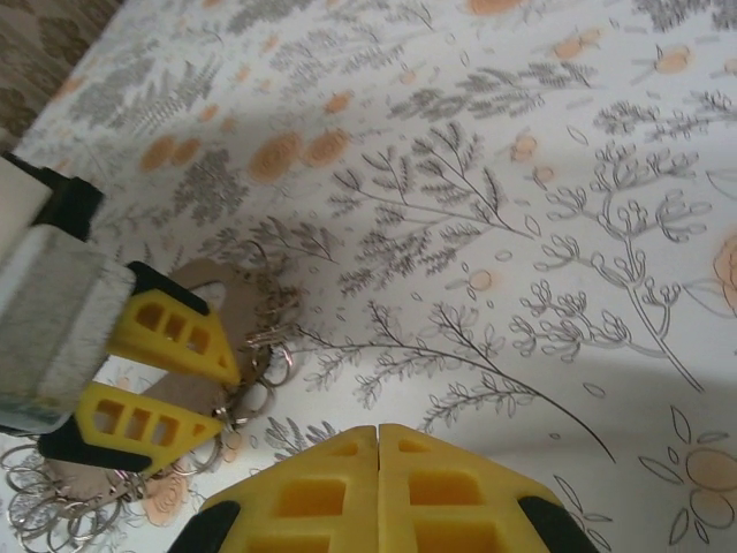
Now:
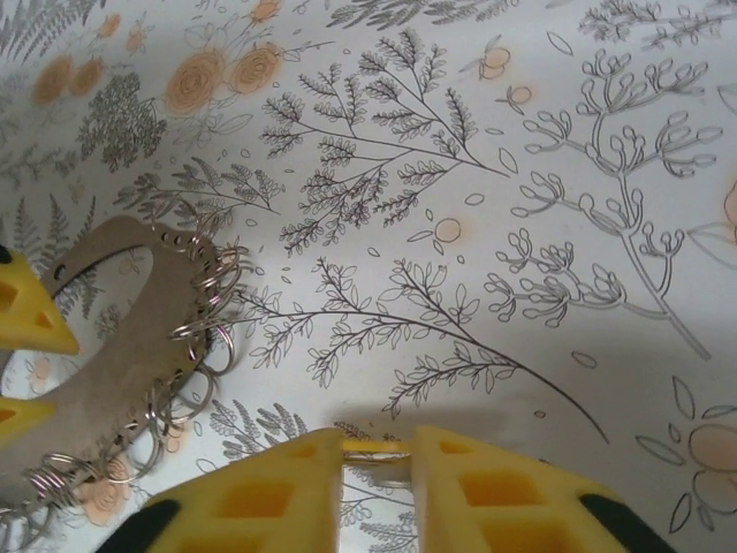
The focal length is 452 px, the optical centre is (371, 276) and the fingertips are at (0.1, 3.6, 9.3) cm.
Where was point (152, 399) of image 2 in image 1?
[217, 405]
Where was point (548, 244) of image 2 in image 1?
[565, 293]
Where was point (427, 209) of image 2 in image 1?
[464, 262]
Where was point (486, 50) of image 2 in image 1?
[517, 139]
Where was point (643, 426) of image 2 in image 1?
[645, 449]
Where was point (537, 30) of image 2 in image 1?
[559, 125]
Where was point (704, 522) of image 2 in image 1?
[700, 535]
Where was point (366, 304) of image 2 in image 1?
[408, 339]
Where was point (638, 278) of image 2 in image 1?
[641, 322]
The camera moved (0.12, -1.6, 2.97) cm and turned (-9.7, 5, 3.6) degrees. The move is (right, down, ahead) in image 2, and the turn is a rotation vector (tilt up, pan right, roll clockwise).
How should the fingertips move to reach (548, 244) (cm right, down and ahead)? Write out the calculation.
Match in image 1: (565, 293)
Lens distortion: small
With the camera's turn undone = (565, 293) rotated by (9.7, -5, -3.6) degrees = (520, 206)
Parallax in y = 206 - 244 = -38 px
Pixels from centre = 206 - 276 = -70 px
Depth = (focal length · move down - pixels from centre · move ahead) / parallax = (452 · (-1.6) - (-70) · 2.97) / (-38) = (-723.2 - (-207.9)) / (-38) = -515.3 / (-38) = 13.6 cm
Right of the camera = (x - centre x) · depth / focal length = (548 - 371) · 13.6 / 452 = 5.3 cm
Down from the camera = (y - centre y) · depth / focal length = (244 - 276) · 13.6 / 452 = -1.0 cm
From the fingertips = (right, down, depth) - fingertips = (5.3, -1.0, 13.6) - (0.1, 3.6, 9.3) = (5.2, -4.6, 4.3) cm
Between the fingers? no
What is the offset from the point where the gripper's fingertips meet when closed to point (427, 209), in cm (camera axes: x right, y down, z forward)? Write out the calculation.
Match in image 1: (464, 262)
Lens distortion: small
With the camera's turn undone = (464, 262) rotated by (9.7, -5, -3.6) degrees = (421, 180)
Parallax in y = 180 - 209 = -29 px
Pixels from centre = 180 - 276 = -96 px
Depth = (focal length · move down - pixels from centre · move ahead) / parallax = (452 · (-1.6) - (-96) · 2.97) / (-29) = (-723.2 - (-285.12)) / (-29) = -438.08 / (-29) = 15.1 cm
Right of the camera = (x - centre x) · depth / focal length = (427 - 371) · 15.1 / 452 = 1.9 cm
Down from the camera = (y - centre y) · depth / focal length = (209 - 276) · 15.1 / 452 = -2.2 cm
From the fingertips = (right, down, depth) - fingertips = (1.9, -2.2, 15.1) - (0.1, 3.6, 9.3) = (1.8, -5.8, 5.8) cm
Between the fingers? no
